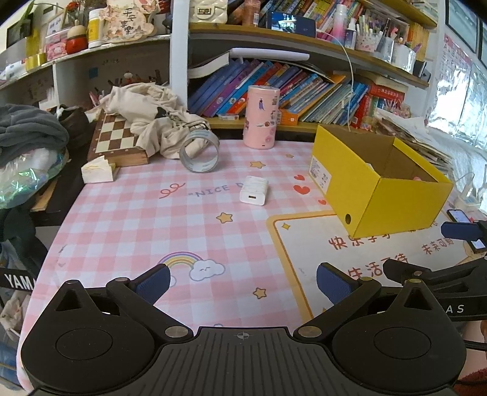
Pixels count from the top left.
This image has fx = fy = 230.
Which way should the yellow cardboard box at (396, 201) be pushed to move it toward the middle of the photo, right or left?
left
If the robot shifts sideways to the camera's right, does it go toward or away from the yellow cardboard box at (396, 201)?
toward
